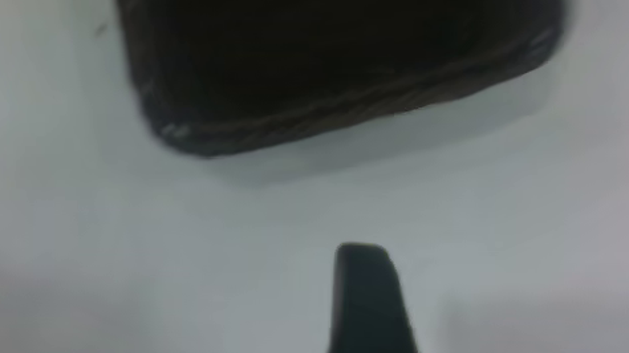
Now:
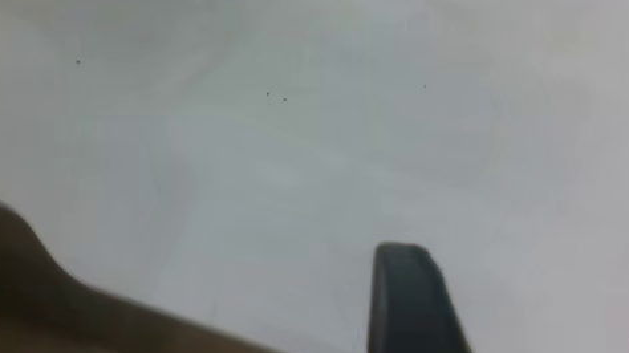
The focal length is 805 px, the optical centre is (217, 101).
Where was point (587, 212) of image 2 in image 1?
out of view
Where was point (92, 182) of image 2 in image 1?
out of view
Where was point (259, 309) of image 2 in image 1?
out of view
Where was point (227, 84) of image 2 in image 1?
hidden
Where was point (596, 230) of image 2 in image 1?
out of view
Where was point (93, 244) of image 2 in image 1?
out of view
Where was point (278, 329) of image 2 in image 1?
out of view
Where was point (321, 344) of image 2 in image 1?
out of view
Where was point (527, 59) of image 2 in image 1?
out of view
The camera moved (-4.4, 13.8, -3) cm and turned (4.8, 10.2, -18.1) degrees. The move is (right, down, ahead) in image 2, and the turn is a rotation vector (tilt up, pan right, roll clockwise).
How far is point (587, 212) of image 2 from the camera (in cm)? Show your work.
In image 1: out of view, so can't triangulate
Estimated depth ~ 42.3 cm
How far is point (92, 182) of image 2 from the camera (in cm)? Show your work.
In image 1: out of view, so can't triangulate
Estimated depth ~ 42.3 cm
